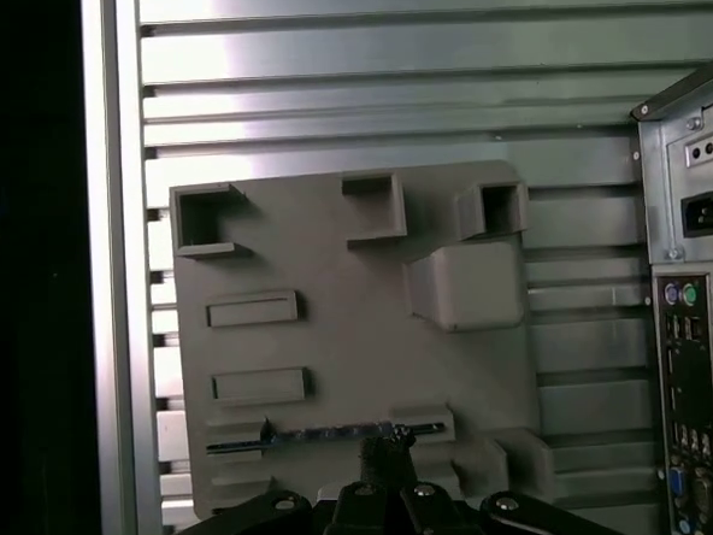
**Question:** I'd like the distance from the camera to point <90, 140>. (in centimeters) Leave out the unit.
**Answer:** 30.1

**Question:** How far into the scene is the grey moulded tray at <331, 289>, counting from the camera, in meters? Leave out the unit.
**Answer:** 0.293

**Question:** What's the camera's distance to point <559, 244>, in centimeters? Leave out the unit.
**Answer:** 30.7

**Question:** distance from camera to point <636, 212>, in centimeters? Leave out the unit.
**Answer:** 30.8

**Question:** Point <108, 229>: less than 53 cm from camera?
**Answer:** yes

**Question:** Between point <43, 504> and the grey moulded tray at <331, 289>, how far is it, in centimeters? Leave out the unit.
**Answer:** 115.3

